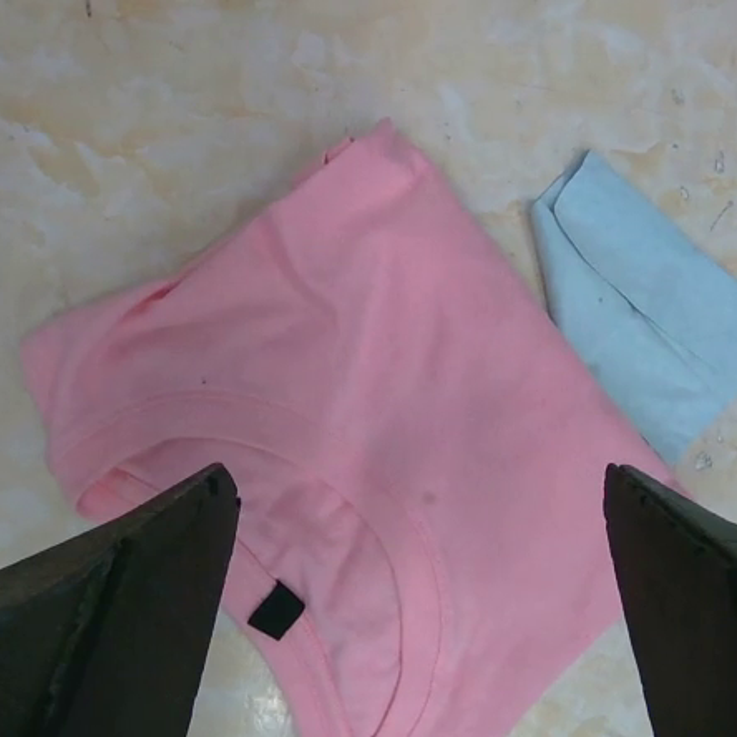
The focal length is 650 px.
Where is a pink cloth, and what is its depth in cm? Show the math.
Location: (414, 435)
Edges: (196, 259), (535, 701)
Apparent size = √((535 - 196)² + (701 - 259)²) = 557 px
True size ≈ 23.5 cm
Distance from the camera = focal length · true size / apparent size = 650 · 23.5 / 557 = 27.4 cm
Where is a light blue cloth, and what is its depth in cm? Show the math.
Location: (664, 327)
Edges: (543, 195), (729, 401)
Apparent size = √((729 - 543)² + (401 - 195)²) = 278 px
True size ≈ 13.4 cm
Distance from the camera = focal length · true size / apparent size = 650 · 13.4 / 278 = 31.3 cm
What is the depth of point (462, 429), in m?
0.265
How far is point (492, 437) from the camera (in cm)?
26.8
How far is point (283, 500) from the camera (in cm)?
25.8
